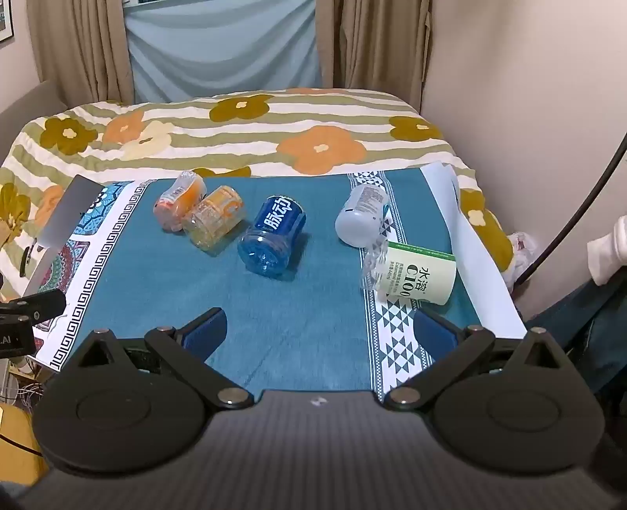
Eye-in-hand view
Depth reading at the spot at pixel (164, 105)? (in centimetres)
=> 114.2 centimetres.
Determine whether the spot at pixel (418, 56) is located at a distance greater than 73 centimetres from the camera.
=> Yes.
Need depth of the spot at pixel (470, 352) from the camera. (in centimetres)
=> 6.9 centimetres.
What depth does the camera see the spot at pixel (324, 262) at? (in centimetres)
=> 38.7 centimetres.
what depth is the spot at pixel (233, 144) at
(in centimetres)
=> 94.0 centimetres.
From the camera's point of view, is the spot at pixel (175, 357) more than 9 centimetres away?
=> No.
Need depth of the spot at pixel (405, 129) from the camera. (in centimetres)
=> 100.8 centimetres.
